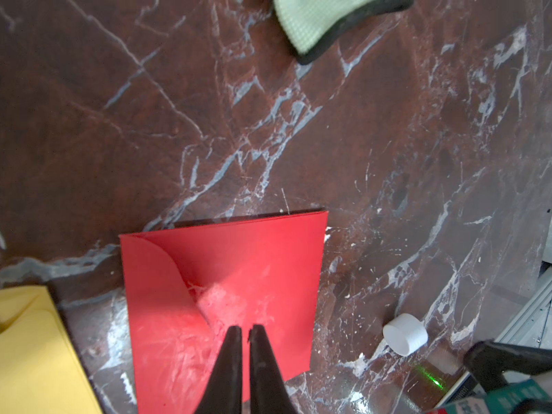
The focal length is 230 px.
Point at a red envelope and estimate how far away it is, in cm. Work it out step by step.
Location: (257, 257)
Endpoints: (129, 326), (316, 305)
Size in the image = sqrt((316 - 129)^2 + (326 - 305)^2) = 188 px
True size ≈ 10.9 cm
Distance = focal length * true size / size in the image = 230 * 10.9 / 188 = 13.3 cm
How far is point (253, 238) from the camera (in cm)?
11.9
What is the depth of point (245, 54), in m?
0.100
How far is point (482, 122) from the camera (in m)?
0.197
